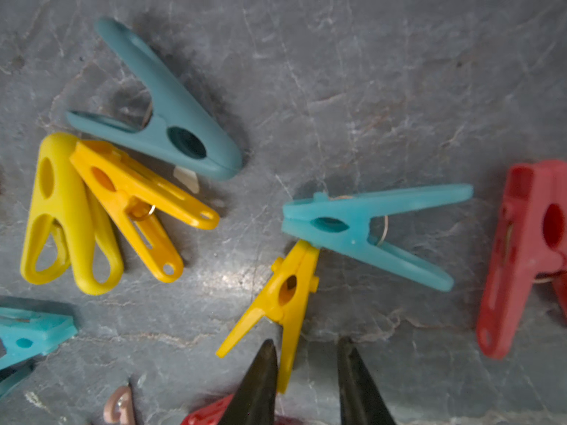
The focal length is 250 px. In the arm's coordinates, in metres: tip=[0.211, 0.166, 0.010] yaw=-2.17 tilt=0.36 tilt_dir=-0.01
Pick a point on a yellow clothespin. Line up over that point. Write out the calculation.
Yellow clothespin: pixel (288, 291)
Going straight down, the gripper lands at: (305, 351)
Offset right in the picture ≈ -0.005 m
Offset up in the picture ≈ 0.027 m
Picture right, in the arm's axes = (cos(yaw), sin(yaw)) = (cos(-2.17), sin(-2.17)) = (-0.564, -0.826)
Picture up, in the arm's axes = (-sin(yaw), cos(yaw)) = (0.826, -0.564)
Move = offset right × picture right + offset up × picture up = -0.005 × (-0.564, -0.826) + 0.027 × (0.826, -0.564) = (0.025, -0.011) m
Goal = tip + move = (0.211, 0.166) + (0.025, -0.011) = (0.236, 0.155) m
Distance to move = √(0.025² + (-0.011)²) = 0.027 m
Already lined up (within 0.02 m)? 0.027 ≥ 0.02, so no
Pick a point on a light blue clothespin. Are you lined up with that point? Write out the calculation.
Light blue clothespin: pixel (361, 229)
Going straight down, the gripper lands at: (305, 351)
Offset right in the picture ≈ 0.019 m
Offset up in the picture ≈ 0.050 m
Picture right, in the arm's axes = (cos(yaw), sin(yaw)) = (cos(-2.17), sin(-2.17)) = (-0.564, -0.826)
Picture up, in the arm's axes = (-sin(yaw), cos(yaw)) = (0.826, -0.564)
Move = offset right × picture right + offset up × picture up = 0.019 × (-0.564, -0.826) + 0.050 × (0.826, -0.564) = (0.031, -0.044) m
Goal = tip + move = (0.211, 0.166) + (0.031, -0.044) = (0.242, 0.122) m
Distance to move = √(0.031² + (-0.044)²) = 0.054 m
Lined up (within 0.02 m)? 0.054 ≥ 0.02, so no
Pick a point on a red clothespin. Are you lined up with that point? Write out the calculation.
Red clothespin: pixel (544, 259)
Going straight down, the gripper lands at: (305, 351)
Offset right in the picture ≈ 0.068 m
Offset up in the picture ≈ 0.044 m
Picture right, in the arm's axes = (cos(yaw), sin(yaw)) = (cos(-2.17), sin(-2.17)) = (-0.564, -0.826)
Picture up, in the arm's axes = (-sin(yaw), cos(yaw)) = (0.826, -0.564)
Move = offset right × picture right + offset up × picture up = 0.068 × (-0.564, -0.826) + 0.044 × (0.826, -0.564) = (-0.002, -0.081) m
Goal = tip + move = (0.211, 0.166) + (-0.002, -0.081) = (0.209, 0.085) m
Distance to move = √((-0.002)² + (-0.081)²) = 0.081 m
Lined up (within 0.02 m)? 0.081 ≥ 0.02, so no
